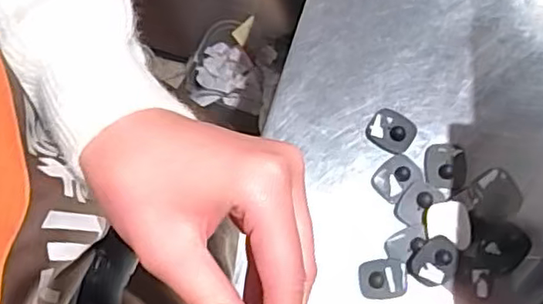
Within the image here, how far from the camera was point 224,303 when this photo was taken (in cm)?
24.1

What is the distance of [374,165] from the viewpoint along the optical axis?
24.04 inches

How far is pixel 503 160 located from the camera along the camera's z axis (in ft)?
1.971

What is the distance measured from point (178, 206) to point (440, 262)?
0.384m

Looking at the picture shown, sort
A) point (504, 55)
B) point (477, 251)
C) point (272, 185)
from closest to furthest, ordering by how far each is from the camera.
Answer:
point (272, 185) < point (477, 251) < point (504, 55)

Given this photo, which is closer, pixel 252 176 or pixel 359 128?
pixel 252 176

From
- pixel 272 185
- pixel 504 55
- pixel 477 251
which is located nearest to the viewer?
pixel 272 185

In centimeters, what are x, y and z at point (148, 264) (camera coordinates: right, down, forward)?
(-4.8, 4.5, 24.2)

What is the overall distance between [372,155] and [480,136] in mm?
115

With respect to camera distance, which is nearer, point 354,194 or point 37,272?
point 37,272

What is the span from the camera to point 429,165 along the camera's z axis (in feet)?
1.979

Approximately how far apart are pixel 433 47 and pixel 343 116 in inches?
4.92

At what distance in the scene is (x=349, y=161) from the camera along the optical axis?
616 millimetres

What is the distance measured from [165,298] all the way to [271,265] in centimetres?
21.2

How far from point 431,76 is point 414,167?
10.3 cm

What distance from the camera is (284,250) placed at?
0.231 meters

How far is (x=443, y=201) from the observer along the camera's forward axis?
57.9 cm

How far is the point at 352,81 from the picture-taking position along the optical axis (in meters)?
0.640

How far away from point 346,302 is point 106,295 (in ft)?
0.895

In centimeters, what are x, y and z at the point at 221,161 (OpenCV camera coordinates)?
(-1.9, 0.4, 23.7)

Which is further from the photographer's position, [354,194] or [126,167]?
[354,194]

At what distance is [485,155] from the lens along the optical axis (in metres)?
0.605

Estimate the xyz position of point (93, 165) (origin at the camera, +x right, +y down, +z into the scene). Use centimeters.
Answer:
(-7.2, 0.6, 25.0)
